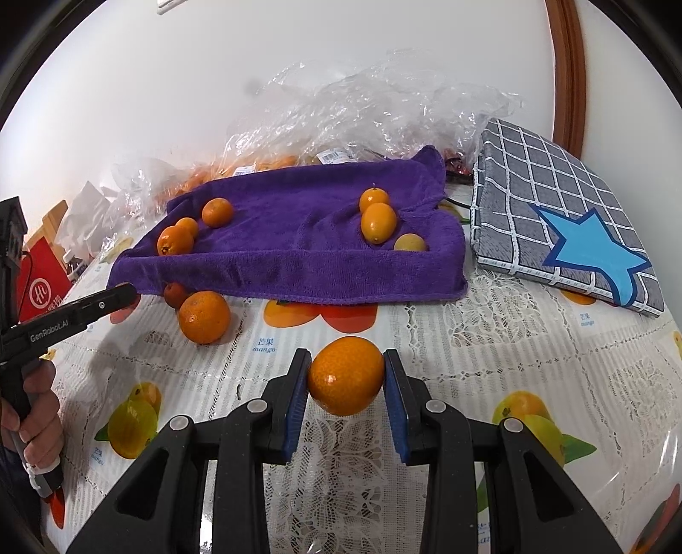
How much distance lies between the spot at (402, 334) and the fruit-printed tablecloth at (490, 341), point to point?
Answer: About 2.4 in apart.
Depth estimate for the orange kumquat at (346, 375), please.
Answer: Its depth is about 3.9 in.
The spot at (302, 359) and the spot at (402, 334): which of them is farther from the lens?
Answer: The spot at (402, 334), I'd say.
Give the 3D distance separating the orange kumquat at (346, 375) and the towel at (299, 264).
Answer: That's roughly 3.9 in.
